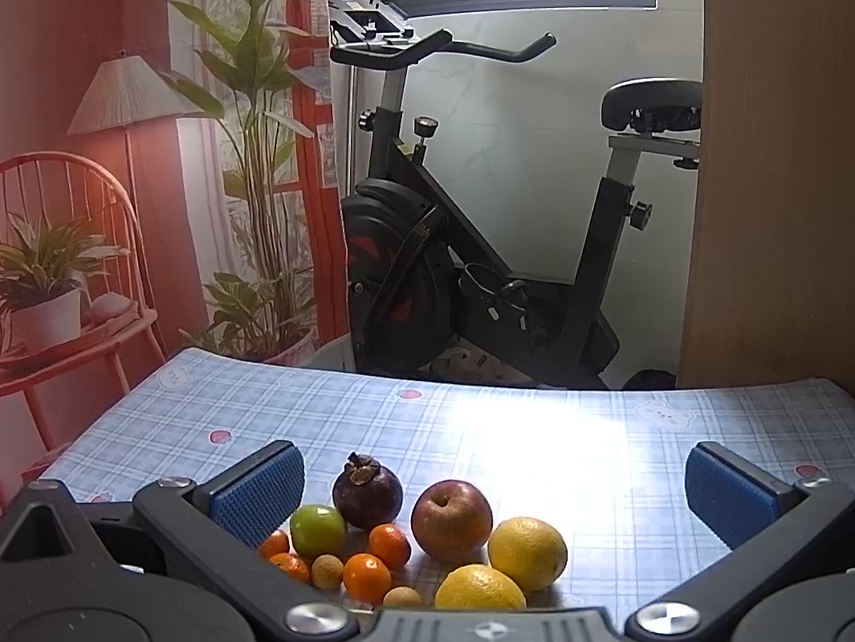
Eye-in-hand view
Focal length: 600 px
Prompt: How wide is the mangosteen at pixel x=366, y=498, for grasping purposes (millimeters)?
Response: around 60 millimeters

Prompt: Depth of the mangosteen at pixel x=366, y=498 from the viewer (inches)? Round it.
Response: around 19 inches

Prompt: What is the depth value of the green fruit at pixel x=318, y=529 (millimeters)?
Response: around 444 millimeters

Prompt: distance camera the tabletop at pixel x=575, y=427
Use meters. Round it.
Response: around 0.63 meters

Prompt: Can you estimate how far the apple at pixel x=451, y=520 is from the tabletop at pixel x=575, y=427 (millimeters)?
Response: around 229 millimeters

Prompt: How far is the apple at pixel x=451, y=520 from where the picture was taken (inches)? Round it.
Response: around 17 inches

